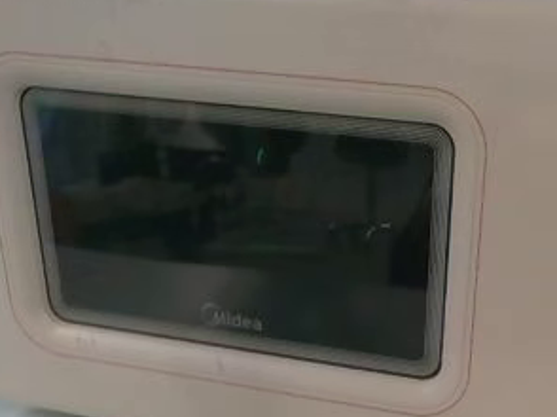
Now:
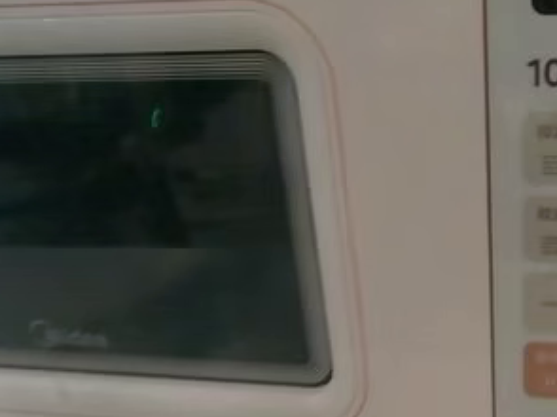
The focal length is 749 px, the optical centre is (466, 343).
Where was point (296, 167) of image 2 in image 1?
[443, 210]
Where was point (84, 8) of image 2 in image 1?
[312, 81]
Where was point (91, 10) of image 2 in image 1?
[317, 83]
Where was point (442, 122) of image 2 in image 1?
out of view
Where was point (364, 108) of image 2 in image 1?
[504, 174]
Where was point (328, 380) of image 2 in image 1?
[436, 374]
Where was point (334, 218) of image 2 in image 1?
[466, 250]
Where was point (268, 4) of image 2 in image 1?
[447, 94]
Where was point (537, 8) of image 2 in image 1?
out of view
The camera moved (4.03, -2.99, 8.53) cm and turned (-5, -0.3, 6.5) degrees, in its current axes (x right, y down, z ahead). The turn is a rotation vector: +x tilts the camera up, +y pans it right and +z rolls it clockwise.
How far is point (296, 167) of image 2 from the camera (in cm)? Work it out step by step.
Match in image 1: (443, 210)
Lens distortion: small
With the camera's turn undone = (443, 210) rotated by (5, 0.3, -6.5) degrees = (428, 145)
Parallax in x = 428 - 296 = 132 px
Pixels from centre = 428 - 466 = -38 px
Depth = (focal length × move right - pixels from centre × move ahead) / parallax = (749 × 4.03 - (-38) × 8.53) / 132 = (3018.47 - (-324.14)) / 132 = 3342.61 / 132 = 25.3 cm
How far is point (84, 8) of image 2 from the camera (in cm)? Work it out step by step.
Match in image 1: (312, 81)
Lens distortion: too large to triangulate
Estimated depth ≈ 23.6 cm
